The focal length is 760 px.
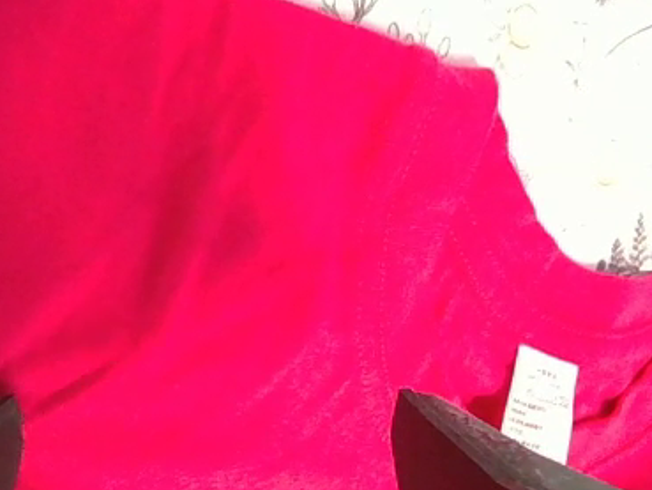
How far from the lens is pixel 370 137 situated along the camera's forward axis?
0.563 ft

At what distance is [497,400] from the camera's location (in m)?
0.23

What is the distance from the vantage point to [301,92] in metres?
0.16

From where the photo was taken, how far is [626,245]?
0.818 ft

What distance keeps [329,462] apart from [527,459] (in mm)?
91

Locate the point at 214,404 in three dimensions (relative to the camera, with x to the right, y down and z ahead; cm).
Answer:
(-2.5, 3.5, 16.3)

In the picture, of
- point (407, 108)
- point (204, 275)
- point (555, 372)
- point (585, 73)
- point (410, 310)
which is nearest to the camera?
point (204, 275)

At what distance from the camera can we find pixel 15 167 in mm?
127

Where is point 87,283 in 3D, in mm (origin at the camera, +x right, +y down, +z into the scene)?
(-46, 7, 140)

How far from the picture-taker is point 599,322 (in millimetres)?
248

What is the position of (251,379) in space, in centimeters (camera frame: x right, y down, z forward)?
(-1.7, 3.0, 16.6)

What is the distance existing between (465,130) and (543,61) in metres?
0.03

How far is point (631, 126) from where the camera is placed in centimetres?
23.4

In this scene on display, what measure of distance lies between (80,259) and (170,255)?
1.8 centimetres

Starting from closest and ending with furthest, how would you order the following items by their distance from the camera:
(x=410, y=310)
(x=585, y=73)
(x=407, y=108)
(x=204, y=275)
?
(x=204, y=275)
(x=407, y=108)
(x=410, y=310)
(x=585, y=73)

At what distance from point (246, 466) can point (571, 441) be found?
12.5 centimetres

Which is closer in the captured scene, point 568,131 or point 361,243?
point 361,243

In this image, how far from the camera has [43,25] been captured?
0.411ft

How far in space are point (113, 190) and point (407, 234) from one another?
0.246 ft

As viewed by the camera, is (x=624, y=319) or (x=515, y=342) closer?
(x=515, y=342)

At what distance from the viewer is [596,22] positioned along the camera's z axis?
21.4 centimetres

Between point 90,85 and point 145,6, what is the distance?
1.7 centimetres

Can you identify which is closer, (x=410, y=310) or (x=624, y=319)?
(x=410, y=310)
